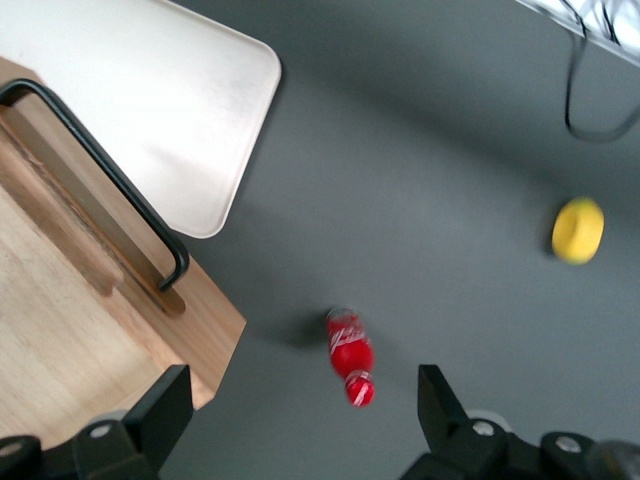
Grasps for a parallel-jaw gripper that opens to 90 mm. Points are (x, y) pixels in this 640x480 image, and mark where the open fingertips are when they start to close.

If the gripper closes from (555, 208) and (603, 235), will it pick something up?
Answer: Yes

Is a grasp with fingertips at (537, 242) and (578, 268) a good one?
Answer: No

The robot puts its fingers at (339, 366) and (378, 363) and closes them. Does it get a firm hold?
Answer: No

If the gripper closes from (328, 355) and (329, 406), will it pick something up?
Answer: No

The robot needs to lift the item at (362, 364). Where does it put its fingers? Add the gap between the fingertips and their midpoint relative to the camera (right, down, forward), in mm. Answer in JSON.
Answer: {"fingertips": [[322, 386], [388, 365]], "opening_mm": 75, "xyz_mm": [34, 146, 416]}

